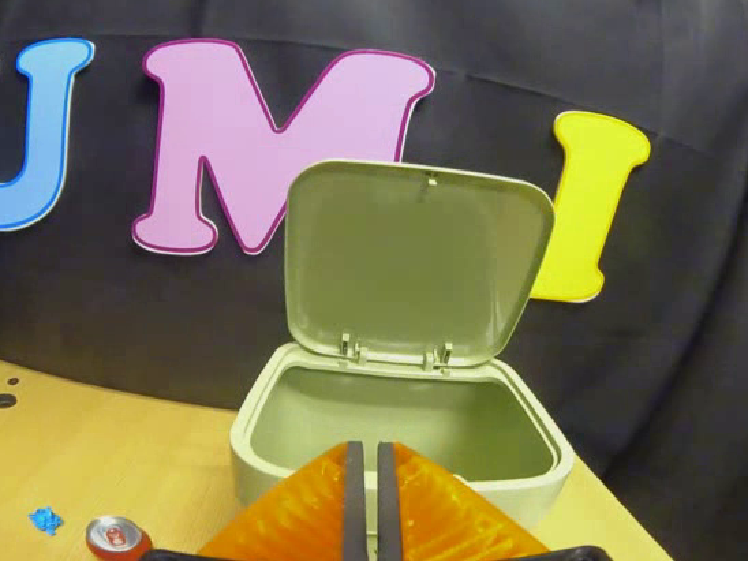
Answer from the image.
**I need the width of the lid located at (416, 238). (Unit: centimeters)**
18.6

**How far from the camera would you say the lid located at (416, 238) is? (Unit: centimeters)**
30.2

